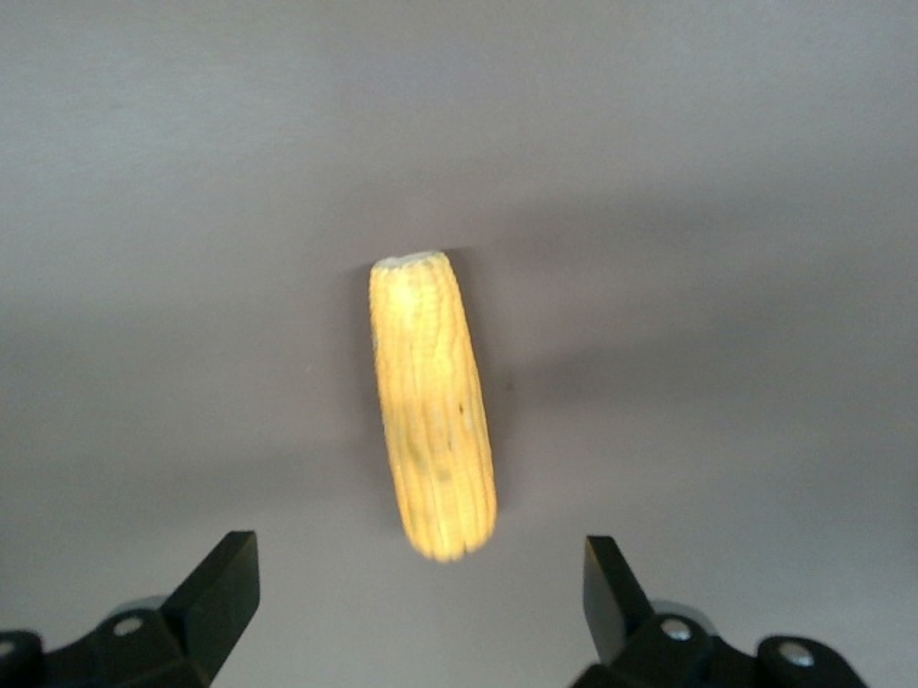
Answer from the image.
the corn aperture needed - 4.8 centimeters
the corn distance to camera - 25.1 centimeters
